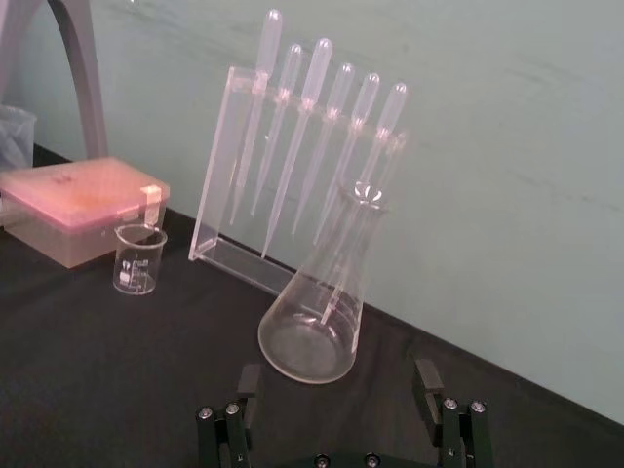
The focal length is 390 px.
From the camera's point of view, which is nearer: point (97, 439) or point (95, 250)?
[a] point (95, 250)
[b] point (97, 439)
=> [b] point (97, 439)
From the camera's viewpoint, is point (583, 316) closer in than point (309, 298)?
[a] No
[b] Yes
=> [a] No
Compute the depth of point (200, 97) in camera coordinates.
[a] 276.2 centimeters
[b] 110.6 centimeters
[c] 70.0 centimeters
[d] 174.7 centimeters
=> [c] 70.0 centimeters
